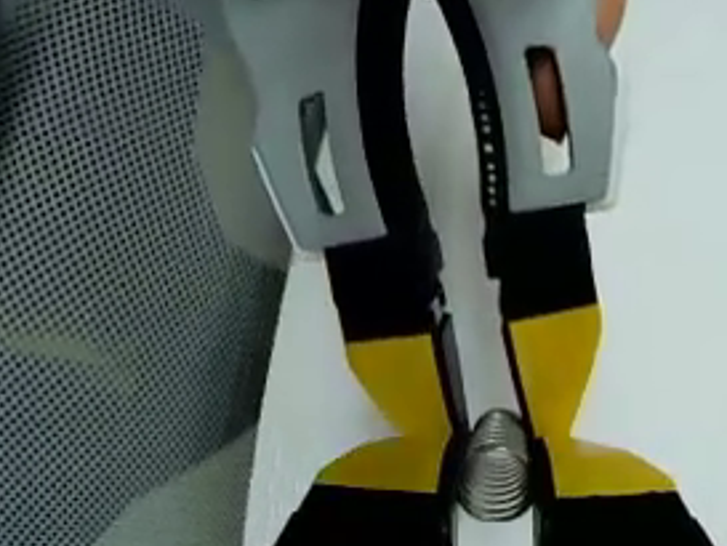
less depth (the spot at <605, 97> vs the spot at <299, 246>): the spot at <605, 97>
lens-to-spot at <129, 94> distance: 0.216 meters
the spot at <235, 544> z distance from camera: 0.276 meters
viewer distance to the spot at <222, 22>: 0.240 meters
